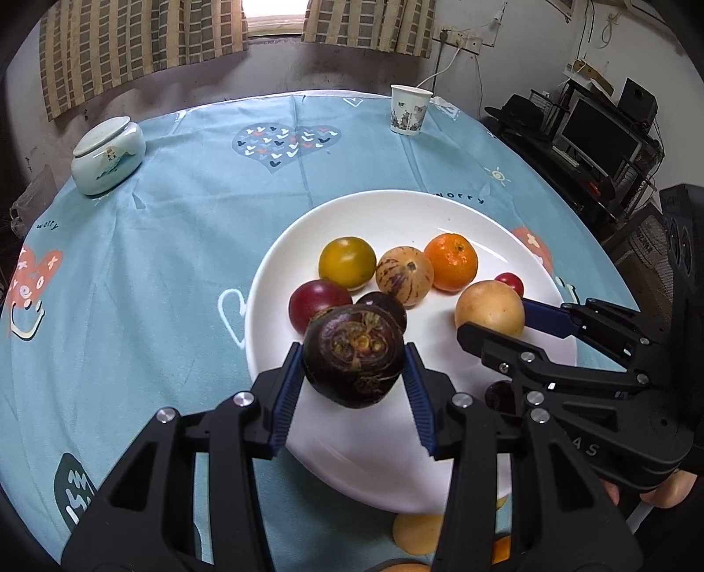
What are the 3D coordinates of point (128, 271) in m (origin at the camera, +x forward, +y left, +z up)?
(0.190, 0.210, 0.008)

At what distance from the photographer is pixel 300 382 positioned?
0.345 ft

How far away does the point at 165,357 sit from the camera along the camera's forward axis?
0.156 m

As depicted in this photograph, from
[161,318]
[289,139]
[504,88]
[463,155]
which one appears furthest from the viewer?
[504,88]

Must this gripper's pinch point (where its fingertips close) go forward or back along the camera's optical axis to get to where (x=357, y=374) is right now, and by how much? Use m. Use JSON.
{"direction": "back", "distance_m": 0.033}

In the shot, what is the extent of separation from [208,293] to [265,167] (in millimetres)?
190

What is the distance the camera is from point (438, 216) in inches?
9.74

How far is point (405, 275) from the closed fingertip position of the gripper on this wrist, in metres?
0.070

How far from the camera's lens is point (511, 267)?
0.227m

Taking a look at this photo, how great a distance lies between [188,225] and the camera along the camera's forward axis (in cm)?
23.3

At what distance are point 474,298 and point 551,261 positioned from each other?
207 millimetres

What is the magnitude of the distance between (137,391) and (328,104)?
0.536m

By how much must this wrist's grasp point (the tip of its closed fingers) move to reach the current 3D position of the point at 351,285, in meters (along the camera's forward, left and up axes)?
(0.050, 0.000, 0.031)

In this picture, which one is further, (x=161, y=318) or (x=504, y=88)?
(x=504, y=88)

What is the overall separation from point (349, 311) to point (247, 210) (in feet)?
0.633

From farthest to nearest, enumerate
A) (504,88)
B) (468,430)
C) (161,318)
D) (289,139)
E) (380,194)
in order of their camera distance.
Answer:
(504,88), (289,139), (380,194), (161,318), (468,430)

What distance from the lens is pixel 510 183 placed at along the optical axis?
34.6 centimetres

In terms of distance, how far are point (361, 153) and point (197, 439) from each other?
0.368 meters

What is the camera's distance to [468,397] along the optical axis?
7.4 cm

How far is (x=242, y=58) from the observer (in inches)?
26.05

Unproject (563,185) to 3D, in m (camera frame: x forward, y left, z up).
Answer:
(0.746, -0.803, 0.357)

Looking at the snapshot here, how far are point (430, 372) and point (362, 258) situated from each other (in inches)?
4.08

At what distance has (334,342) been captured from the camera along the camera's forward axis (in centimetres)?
10.3

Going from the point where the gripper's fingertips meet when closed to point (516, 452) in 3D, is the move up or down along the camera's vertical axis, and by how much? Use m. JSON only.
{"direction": "down", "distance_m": 0.018}

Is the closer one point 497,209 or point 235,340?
point 235,340

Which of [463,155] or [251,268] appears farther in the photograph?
[463,155]

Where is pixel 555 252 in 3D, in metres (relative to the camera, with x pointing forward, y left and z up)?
(0.271, -0.259, 0.034)
